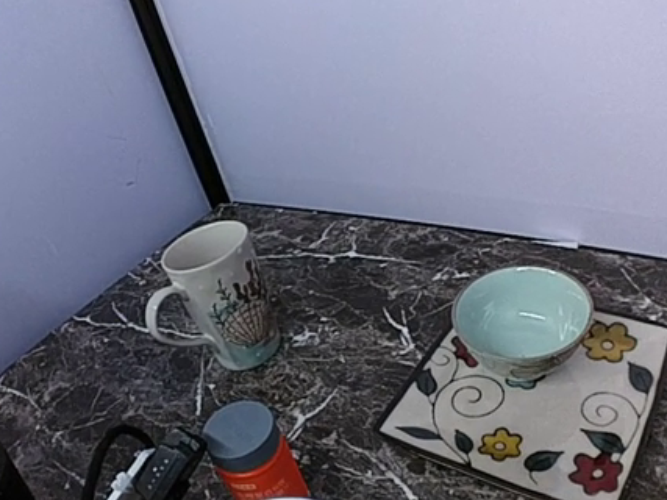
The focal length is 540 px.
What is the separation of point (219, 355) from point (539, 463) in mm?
339

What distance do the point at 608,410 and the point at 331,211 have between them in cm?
57.1

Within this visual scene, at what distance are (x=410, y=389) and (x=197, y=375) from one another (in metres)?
0.245

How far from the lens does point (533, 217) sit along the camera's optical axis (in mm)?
643

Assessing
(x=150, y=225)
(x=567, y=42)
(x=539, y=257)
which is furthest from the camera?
(x=150, y=225)

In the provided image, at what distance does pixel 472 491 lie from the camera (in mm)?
367

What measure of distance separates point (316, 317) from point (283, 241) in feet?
0.673

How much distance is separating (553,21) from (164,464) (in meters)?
0.539

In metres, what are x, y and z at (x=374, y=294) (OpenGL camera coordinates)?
(0.047, -0.051, -0.617)

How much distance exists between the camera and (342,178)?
0.811 metres

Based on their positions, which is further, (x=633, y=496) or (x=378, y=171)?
(x=378, y=171)

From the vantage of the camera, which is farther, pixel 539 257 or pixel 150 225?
pixel 150 225

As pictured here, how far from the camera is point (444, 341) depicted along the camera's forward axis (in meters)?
0.492

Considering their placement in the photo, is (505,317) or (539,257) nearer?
(505,317)

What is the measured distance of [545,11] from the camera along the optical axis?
0.496 m

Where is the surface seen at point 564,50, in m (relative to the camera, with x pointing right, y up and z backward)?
(0.248, 0.211, -0.508)

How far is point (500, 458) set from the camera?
1.228 ft

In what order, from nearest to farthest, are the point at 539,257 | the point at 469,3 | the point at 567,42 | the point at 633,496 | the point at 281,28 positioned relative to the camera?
the point at 633,496 < the point at 567,42 < the point at 469,3 < the point at 539,257 < the point at 281,28

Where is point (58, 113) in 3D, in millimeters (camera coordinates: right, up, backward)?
(-431, 222, -752)

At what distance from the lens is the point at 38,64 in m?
0.712

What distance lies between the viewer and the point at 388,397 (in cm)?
47.5

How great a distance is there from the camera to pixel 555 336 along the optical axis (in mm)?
426
